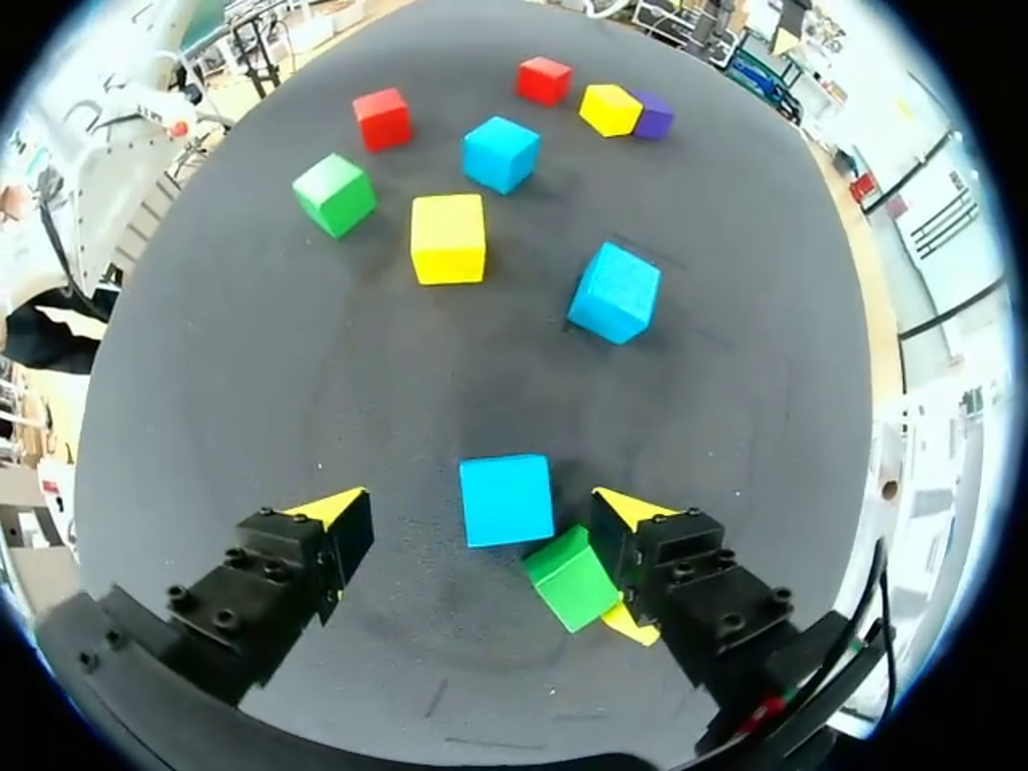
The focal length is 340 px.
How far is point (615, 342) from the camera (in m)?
0.155
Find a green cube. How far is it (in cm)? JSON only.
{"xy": [333, 191], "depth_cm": 13.2}
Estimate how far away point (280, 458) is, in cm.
13.3
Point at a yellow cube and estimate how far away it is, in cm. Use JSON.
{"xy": [447, 224], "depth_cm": 13.0}
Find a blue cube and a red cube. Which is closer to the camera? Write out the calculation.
Blue cube: pixel (508, 501), depth ≈ 10.8 cm
Red cube: pixel (383, 113), depth ≈ 14.9 cm
Depths: 10.8 < 14.9
Answer: blue cube
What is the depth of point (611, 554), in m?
0.090
